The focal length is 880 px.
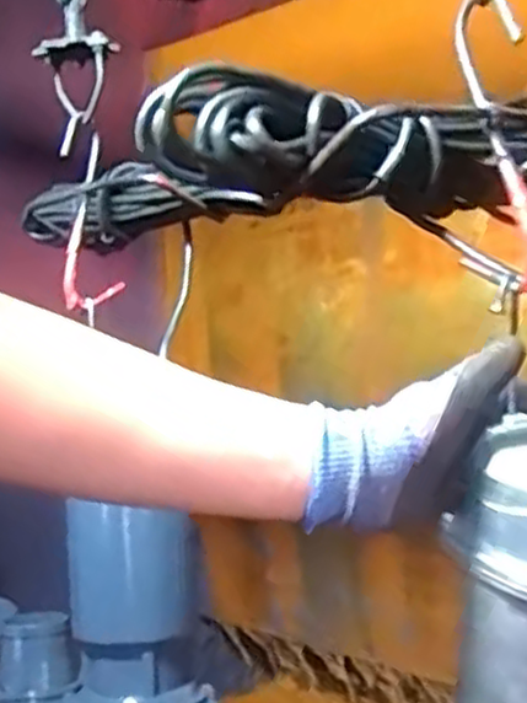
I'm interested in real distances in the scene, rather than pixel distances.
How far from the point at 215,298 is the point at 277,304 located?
0.130 m

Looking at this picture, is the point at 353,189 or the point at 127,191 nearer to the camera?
the point at 353,189

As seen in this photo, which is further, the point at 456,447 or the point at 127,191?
the point at 127,191

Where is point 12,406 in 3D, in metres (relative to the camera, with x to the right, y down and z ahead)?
(-0.133, 0.029, 0.462)

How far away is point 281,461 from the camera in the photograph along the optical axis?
49.9 centimetres

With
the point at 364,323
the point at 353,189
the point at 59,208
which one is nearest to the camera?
the point at 353,189

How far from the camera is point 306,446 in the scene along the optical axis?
50.3cm

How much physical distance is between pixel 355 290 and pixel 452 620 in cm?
58.9

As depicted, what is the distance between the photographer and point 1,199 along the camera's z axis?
4.643ft

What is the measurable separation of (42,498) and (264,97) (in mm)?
874

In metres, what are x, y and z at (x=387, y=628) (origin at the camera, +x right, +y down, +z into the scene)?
(0.226, 0.505, 1.594)

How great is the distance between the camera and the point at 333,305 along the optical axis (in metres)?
1.600

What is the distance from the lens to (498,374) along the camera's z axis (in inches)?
21.15

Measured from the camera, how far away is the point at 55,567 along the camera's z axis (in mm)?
1271

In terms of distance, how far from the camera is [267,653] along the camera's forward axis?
1.883m

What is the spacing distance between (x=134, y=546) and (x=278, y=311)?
0.905 m

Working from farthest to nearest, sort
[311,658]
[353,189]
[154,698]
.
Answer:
[311,658] → [154,698] → [353,189]

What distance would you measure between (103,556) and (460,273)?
84.0 cm

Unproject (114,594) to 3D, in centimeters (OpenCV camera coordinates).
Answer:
(-13.8, 22.6, 80.4)

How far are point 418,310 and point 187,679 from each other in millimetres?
848

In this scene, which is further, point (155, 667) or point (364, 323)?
point (364, 323)

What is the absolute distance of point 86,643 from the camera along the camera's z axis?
2.606ft

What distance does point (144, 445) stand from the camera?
482 millimetres
